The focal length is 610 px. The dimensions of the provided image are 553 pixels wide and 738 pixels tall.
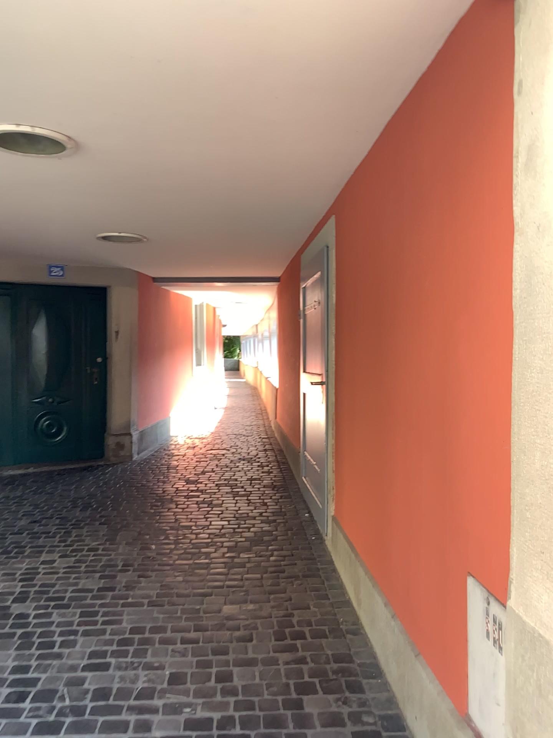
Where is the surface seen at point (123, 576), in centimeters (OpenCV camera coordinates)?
(-84, 115, 335)

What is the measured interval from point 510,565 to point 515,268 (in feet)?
2.07

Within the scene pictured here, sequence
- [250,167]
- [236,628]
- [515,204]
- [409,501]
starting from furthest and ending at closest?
[250,167], [236,628], [409,501], [515,204]

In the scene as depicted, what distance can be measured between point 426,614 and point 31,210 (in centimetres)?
321

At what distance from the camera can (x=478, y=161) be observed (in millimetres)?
1562

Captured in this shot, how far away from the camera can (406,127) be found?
2178 millimetres

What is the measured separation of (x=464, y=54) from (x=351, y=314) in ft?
5.33

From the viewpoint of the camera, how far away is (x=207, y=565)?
352 centimetres

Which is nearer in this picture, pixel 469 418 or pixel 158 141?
pixel 469 418

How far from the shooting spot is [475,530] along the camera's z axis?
62.8 inches

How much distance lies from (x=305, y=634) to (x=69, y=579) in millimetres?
1386

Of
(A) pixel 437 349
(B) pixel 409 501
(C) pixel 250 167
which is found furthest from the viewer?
(C) pixel 250 167

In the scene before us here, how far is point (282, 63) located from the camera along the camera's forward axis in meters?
1.90

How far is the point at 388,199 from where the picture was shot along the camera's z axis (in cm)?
243

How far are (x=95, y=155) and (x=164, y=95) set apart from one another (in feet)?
2.45

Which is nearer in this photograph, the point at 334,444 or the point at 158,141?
the point at 158,141

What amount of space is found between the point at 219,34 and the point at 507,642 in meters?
1.71

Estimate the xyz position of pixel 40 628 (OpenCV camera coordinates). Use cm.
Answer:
(-108, 118, 278)

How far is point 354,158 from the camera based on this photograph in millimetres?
2828

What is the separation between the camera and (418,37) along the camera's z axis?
5.78 feet

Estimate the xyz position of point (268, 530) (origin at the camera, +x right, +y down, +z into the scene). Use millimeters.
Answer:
(-66, 1106, 4152)

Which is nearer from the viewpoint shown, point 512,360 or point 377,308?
point 512,360

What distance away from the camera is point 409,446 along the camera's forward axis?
2205mm
